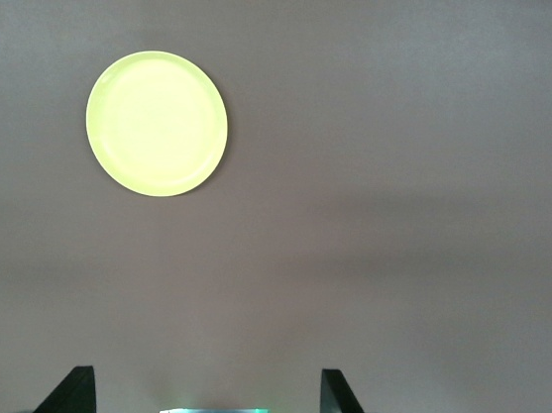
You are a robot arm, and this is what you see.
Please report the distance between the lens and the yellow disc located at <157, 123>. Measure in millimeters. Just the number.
512

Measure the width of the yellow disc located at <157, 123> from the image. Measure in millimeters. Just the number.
183

